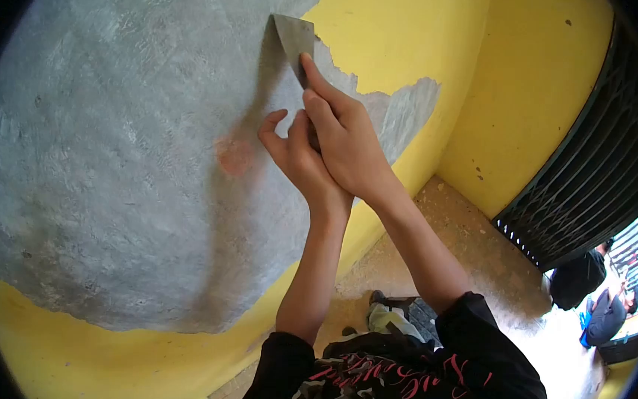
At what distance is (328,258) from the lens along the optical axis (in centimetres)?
25.5

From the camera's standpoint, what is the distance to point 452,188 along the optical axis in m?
1.699

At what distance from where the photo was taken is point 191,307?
0.380m

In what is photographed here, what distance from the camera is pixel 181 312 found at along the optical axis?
35.9 centimetres

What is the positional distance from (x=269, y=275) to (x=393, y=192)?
0.462 m

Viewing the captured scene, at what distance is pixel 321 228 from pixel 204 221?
0.557 ft

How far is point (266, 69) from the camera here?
21.9 cm

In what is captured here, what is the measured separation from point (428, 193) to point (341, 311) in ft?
3.764

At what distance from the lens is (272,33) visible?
7.53 inches

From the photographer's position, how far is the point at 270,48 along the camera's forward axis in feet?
0.670

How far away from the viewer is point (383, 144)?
606 mm

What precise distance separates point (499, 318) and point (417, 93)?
1.740 m

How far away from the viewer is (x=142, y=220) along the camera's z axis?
20.5 centimetres

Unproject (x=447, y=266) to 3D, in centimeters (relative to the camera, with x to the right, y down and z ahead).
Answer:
(16.2, 8.3, 24.6)

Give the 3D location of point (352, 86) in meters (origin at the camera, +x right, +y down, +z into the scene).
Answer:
(0.057, -0.191, 0.350)

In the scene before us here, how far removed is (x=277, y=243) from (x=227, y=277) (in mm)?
134

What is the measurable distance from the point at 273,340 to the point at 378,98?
489mm

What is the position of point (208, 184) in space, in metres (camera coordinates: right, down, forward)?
(-0.137, -0.019, 0.261)
